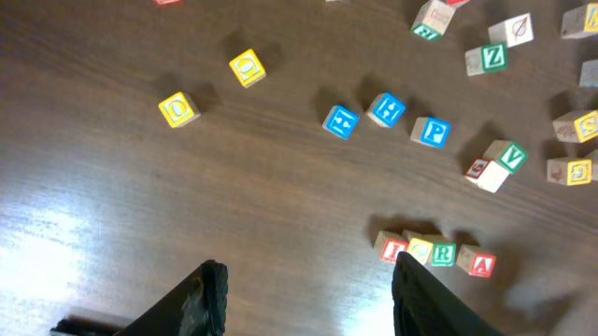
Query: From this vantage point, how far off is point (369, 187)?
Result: Roughly 40 centimeters from the viewpoint.
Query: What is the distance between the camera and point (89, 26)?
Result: 35 centimeters, roughly.
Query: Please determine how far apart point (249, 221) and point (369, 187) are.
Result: It's about 16 centimeters.
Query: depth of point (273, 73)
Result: It's about 37 centimeters away.
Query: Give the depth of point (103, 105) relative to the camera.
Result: 37 centimeters or so.
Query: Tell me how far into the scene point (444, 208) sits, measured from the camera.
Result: 41 centimeters, roughly.
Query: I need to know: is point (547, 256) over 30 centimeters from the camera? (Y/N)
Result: Y.
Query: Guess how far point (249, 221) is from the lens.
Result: Roughly 40 centimeters from the viewpoint.
